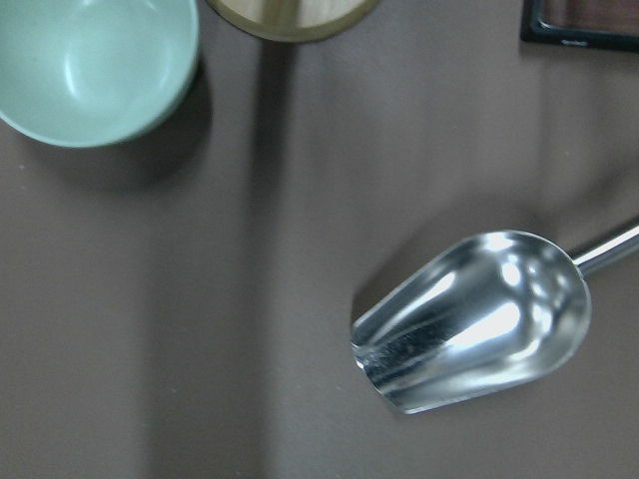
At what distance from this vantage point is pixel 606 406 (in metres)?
0.32

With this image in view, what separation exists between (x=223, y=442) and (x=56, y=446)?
0.386 feet

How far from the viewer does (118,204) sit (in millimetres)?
317

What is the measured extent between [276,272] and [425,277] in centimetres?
10.1

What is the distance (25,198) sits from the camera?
0.32 meters

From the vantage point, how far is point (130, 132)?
0.27 meters

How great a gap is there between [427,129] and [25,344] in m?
0.32

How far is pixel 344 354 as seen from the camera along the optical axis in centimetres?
31.9

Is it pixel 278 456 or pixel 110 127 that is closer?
pixel 110 127

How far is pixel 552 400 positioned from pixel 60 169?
37.5 centimetres

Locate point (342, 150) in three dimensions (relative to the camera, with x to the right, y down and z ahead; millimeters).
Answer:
(15, -60, 315)

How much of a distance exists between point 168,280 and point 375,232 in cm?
14.7

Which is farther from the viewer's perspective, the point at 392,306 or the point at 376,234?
the point at 376,234

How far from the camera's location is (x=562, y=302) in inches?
11.01

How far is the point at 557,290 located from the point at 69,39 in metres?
0.35

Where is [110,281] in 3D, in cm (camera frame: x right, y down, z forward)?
(-14.5, 3.0, 31.9)

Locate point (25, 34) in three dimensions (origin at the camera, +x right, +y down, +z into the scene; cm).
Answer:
(-18.6, -12.9, 29.0)

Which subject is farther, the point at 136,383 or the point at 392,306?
the point at 136,383

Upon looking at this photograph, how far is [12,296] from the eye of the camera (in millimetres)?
320

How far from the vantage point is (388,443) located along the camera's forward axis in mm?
321

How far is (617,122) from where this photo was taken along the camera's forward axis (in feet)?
1.03
